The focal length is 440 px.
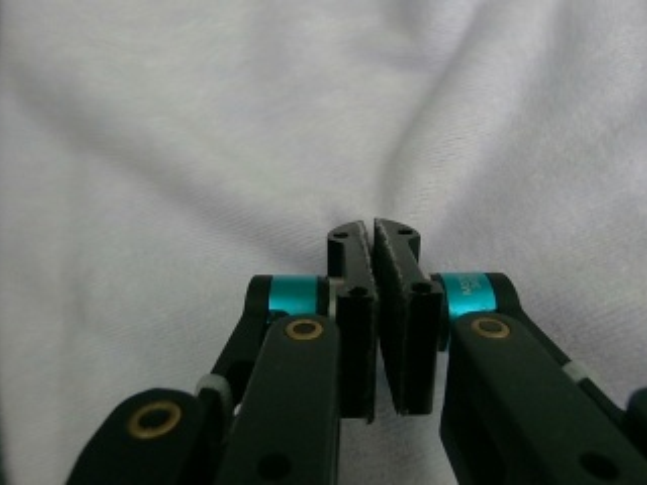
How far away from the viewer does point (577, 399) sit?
0.183ft

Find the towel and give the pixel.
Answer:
(520,130)

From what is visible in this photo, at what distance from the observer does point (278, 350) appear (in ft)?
0.22

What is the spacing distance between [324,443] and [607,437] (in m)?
0.03

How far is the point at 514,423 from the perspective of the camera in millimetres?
53

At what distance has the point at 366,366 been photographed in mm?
83

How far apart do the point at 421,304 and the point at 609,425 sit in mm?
34

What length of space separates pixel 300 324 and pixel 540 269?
0.09m

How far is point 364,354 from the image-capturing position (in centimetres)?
8.2

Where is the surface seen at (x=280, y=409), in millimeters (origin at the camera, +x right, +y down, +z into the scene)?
(-5, 21, 55)

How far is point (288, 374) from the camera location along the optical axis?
0.201 feet

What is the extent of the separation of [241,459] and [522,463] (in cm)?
3.2

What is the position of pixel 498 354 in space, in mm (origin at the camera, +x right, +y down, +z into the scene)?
(26, 16, 64)

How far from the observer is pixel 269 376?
61 mm

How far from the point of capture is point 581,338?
0.398 ft
